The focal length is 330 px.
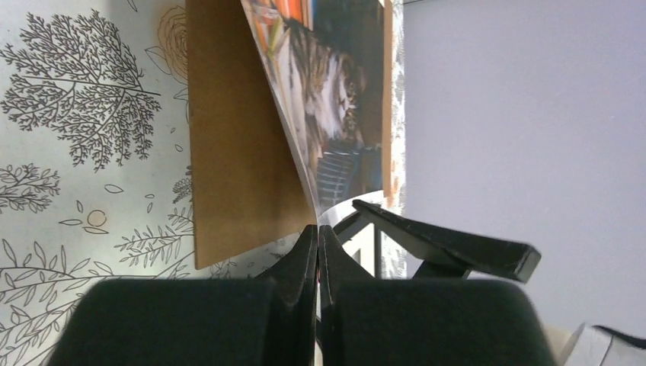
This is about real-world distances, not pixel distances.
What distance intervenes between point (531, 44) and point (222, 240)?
24.54 inches

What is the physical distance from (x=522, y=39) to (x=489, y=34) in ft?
0.182

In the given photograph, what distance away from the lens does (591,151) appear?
22.04 inches

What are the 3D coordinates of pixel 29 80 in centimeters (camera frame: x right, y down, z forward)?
(-10.6, -3.8, 11.6)

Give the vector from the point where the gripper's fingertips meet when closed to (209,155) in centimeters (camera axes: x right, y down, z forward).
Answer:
(-6.5, -3.7, 4.3)

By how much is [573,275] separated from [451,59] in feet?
1.544

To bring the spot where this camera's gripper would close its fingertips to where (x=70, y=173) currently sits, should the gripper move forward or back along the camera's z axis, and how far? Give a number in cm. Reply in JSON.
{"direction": "back", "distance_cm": 2.1}

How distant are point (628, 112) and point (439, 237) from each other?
54.5 cm

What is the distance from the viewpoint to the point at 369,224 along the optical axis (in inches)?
17.49

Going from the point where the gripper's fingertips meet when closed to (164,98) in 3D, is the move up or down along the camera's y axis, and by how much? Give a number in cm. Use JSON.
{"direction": "up", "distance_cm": 6.3}

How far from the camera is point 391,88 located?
53.3cm

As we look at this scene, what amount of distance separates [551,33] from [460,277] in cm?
54.7

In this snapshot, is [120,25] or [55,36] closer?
[55,36]

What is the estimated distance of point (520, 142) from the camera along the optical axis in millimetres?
603

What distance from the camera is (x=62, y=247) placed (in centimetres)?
12.7

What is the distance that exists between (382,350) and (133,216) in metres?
0.155

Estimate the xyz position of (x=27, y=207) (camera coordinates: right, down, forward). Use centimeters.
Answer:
(-10.7, 0.7, 11.7)

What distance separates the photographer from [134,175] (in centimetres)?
15.2

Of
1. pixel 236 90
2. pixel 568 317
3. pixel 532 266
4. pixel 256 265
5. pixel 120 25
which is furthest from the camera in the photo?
pixel 568 317

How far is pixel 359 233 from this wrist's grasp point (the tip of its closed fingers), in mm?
272

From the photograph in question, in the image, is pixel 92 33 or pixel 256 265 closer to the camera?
pixel 92 33

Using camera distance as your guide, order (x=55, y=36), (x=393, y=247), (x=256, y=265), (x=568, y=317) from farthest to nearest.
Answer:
1. (x=568, y=317)
2. (x=393, y=247)
3. (x=256, y=265)
4. (x=55, y=36)

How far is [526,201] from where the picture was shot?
0.619m

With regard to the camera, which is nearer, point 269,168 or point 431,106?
point 269,168

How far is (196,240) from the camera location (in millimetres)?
185

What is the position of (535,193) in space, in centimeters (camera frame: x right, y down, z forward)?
(39.6, 1.2, 61.0)

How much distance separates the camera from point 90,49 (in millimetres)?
133
